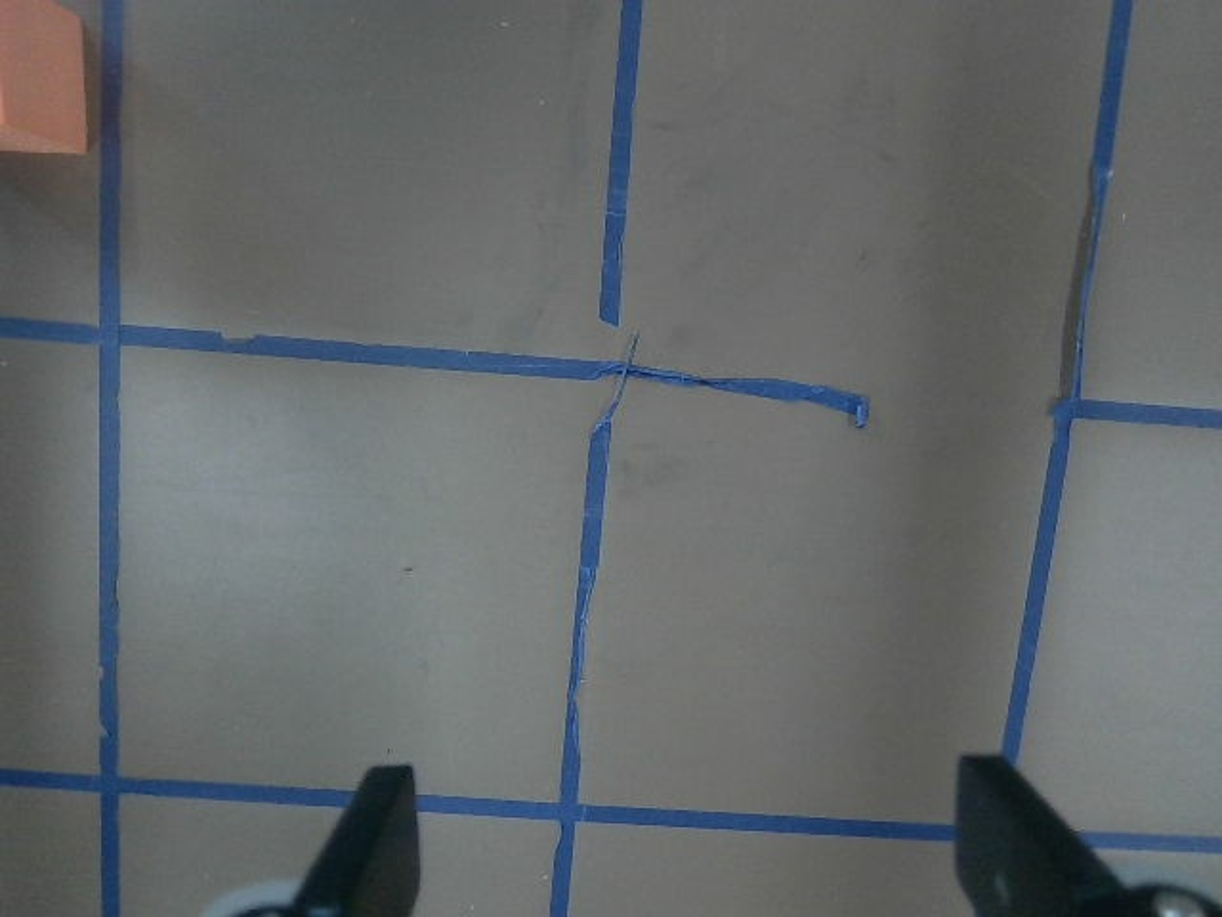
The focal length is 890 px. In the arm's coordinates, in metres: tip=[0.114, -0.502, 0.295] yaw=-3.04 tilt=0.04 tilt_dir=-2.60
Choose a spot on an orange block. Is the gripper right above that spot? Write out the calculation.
Orange block: at (41, 33)
Where the gripper would land: (621, 526)
Offset right in the picture ≈ -0.250 m
Offset up in the picture ≈ 0.231 m
Picture right, in the arm's axes = (cos(yaw), sin(yaw)) = (cos(-3.04), sin(-3.04)) = (-0.995, -0.101)
Picture up, in the arm's axes = (-sin(yaw), cos(yaw)) = (0.101, -0.995)
Move = offset right × picture right + offset up × picture up = -0.250 × (-0.995, -0.101) + 0.231 × (0.101, -0.995) = (0.272, -0.205) m
New position = tip + move = (0.114, -0.502) + (0.272, -0.205) = (0.386, -0.707) m
Distance to move = √(0.272² + (-0.205)²) = 0.341 m
Lined up (within 0.02 m)? 0.341 ≥ 0.02, so no
